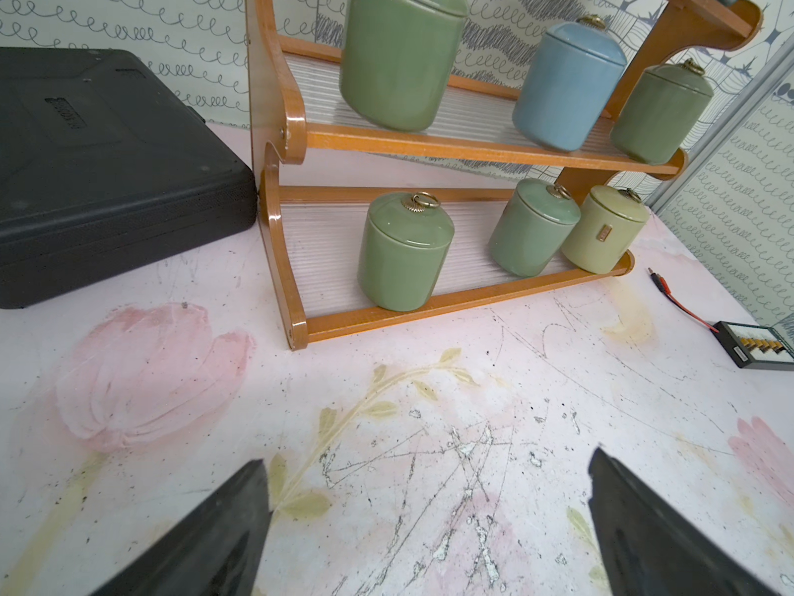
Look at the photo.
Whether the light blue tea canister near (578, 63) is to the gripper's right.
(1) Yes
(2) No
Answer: 1
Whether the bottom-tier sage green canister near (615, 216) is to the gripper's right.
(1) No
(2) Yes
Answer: 2
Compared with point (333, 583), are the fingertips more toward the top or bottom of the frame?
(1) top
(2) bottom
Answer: 1
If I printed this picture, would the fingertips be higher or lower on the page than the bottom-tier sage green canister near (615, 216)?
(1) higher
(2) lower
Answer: 2
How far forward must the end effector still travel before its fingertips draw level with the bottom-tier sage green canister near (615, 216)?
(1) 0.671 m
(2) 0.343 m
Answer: 2
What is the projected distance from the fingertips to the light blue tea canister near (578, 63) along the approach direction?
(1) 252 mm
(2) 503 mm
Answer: 1
